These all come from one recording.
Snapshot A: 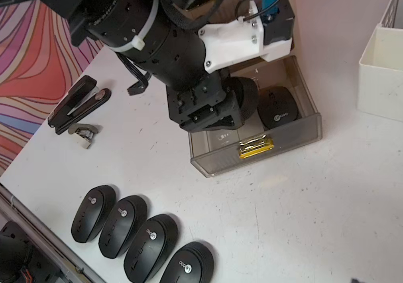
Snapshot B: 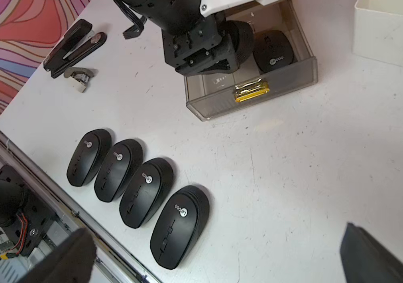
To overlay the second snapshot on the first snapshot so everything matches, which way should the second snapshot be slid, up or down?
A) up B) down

B

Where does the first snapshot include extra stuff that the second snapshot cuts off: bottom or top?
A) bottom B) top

B

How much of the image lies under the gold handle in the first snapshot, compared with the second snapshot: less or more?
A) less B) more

A

